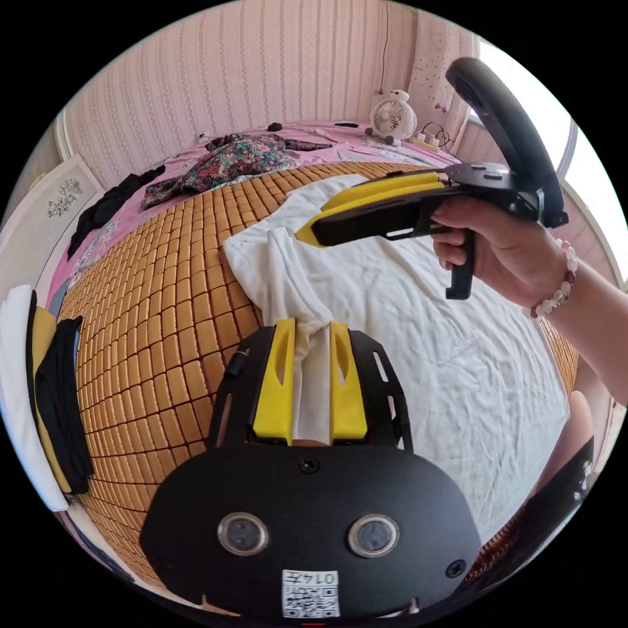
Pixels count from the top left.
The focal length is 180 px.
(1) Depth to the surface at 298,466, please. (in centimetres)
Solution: The depth is 4.5 cm.
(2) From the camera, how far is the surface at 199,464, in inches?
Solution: The camera is 1.6 in from the surface at 199,464.
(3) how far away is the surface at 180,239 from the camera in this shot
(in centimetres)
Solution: 28.7 cm, roughly.
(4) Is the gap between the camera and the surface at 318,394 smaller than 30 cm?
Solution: yes
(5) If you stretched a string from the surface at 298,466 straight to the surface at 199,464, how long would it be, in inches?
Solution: It comes to 1.3 in.
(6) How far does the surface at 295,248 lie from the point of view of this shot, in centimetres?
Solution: Close to 26.3 cm.
